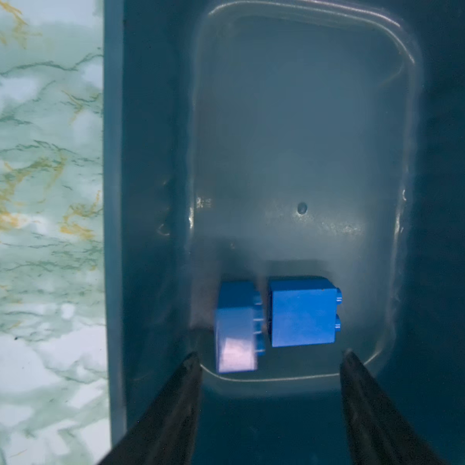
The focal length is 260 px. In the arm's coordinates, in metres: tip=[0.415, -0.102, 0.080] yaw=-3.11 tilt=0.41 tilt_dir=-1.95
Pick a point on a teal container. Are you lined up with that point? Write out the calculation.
Teal container: pixel (464, 202)
Going straight down, the gripper lands at: (253, 322)
Offset right in the picture ≈ 0.110 m
Offset up in the picture ≈ 0.054 m
Picture right, in the arm's axes = (cos(yaw), sin(yaw)) = (cos(-3.11), sin(-3.11)) = (-1.000, -0.032)
Picture up, in the arm's axes = (-sin(yaw), cos(yaw)) = (0.032, -1.000)
Move = offset right × picture right + offset up × picture up = 0.110 × (-1.000, -0.032) + 0.054 × (0.032, -1.000) = (-0.108, -0.058) m
Target = tip + move = (0.415, -0.102) + (-0.108, -0.058) = (0.307, -0.160) m
Distance to move = √((-0.108)² + (-0.058)²) = 0.123 m
Lined up (within 0.02 m)? 0.123 ≥ 0.02, so no
